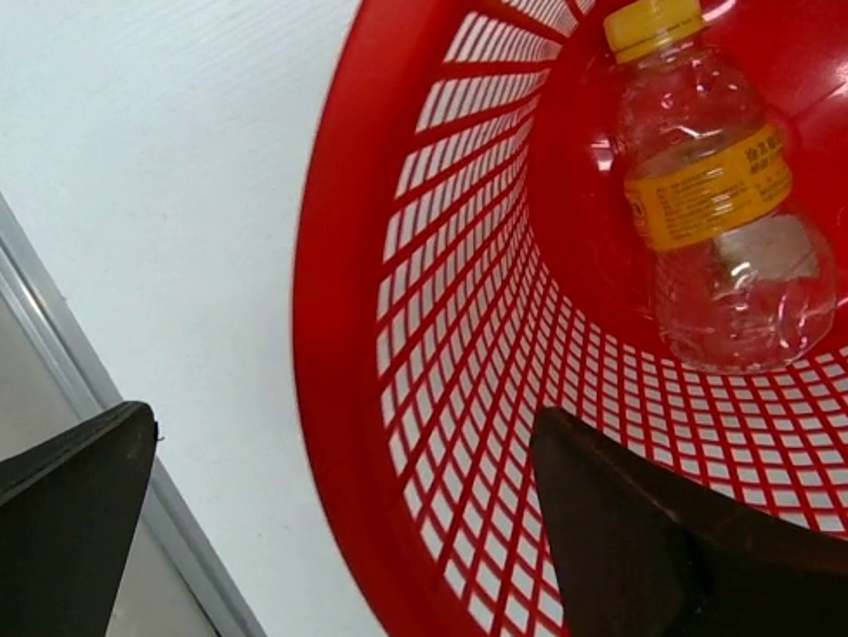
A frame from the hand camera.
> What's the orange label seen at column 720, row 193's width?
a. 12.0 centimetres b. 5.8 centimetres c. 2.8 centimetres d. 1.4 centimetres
c. 2.8 centimetres
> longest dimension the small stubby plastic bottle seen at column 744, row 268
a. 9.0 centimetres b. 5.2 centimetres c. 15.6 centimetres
c. 15.6 centimetres
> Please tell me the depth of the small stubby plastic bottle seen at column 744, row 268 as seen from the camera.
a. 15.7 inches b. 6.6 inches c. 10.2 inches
c. 10.2 inches
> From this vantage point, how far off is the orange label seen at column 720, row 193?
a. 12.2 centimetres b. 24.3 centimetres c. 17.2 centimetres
b. 24.3 centimetres
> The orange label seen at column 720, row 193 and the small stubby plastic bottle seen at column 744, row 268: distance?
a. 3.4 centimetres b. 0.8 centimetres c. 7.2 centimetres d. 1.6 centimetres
a. 3.4 centimetres
